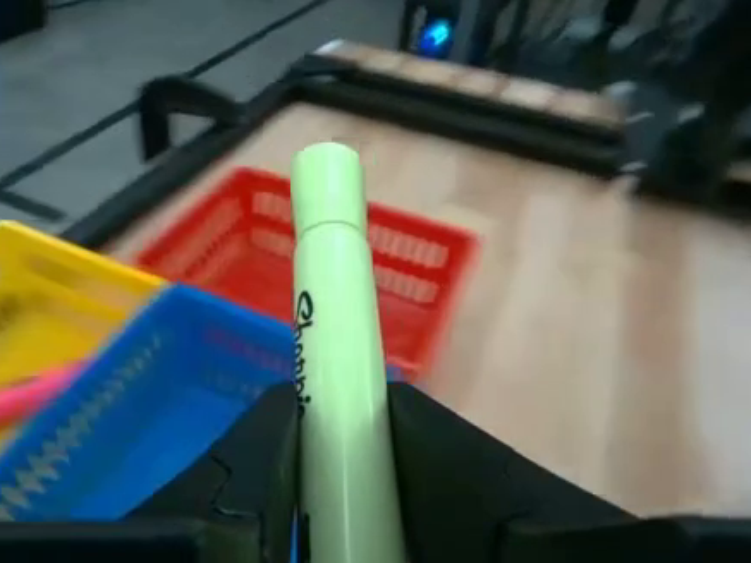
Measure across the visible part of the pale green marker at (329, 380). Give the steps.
Physical span ≈ 1.6 cm
Endpoints: (298, 382), (385, 379)
Span in pixels = √((385 - 298)² + (382 - 379)²) = 87 px
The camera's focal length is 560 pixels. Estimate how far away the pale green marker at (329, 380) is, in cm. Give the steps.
Distance from the camera = focal length × physical span / span in pixels = 560 × 1.6 / 87 = 10.3 cm
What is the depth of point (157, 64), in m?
2.79
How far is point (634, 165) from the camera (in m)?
0.44
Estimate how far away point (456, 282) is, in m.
0.28
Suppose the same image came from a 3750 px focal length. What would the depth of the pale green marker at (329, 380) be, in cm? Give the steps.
Distance from the camera = focal length × physical span / span in pixels = 3750 × 1.6 / 87 = 69.0 cm
